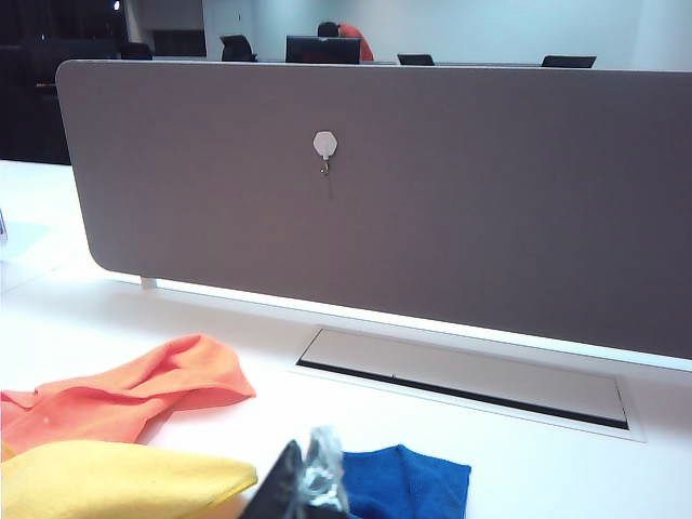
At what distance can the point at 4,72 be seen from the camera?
1.928m

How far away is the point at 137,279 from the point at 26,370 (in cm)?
26.5

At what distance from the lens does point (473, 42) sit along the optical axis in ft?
13.071

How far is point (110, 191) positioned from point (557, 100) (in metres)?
0.629

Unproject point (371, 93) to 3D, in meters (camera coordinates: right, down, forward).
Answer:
(0.023, -0.195, 0.584)

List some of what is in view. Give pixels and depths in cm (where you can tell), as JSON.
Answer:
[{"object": "orange cloth", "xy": [131, 394], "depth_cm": 51.3}, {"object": "partition", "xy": [433, 204], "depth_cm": 61.5}, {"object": "cable tray lid", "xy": [465, 374]}, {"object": "blue cloth", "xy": [407, 480], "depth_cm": 43.3}, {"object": "rag", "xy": [120, 476], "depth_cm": 35.9}]

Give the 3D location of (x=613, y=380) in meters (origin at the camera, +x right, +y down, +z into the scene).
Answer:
(0.313, 0.146, 0.592)

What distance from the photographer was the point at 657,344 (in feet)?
1.978

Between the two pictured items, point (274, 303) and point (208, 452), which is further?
point (274, 303)

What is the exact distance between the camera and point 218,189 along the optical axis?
2.276ft

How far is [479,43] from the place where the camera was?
3.970m

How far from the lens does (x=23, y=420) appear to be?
0.474m

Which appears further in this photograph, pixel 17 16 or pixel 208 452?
pixel 17 16

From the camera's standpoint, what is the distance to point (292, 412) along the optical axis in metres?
0.528

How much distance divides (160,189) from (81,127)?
14.5 cm

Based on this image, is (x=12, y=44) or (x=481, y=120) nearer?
(x=481, y=120)

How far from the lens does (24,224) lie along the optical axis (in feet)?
3.618

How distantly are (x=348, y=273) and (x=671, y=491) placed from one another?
0.426 m
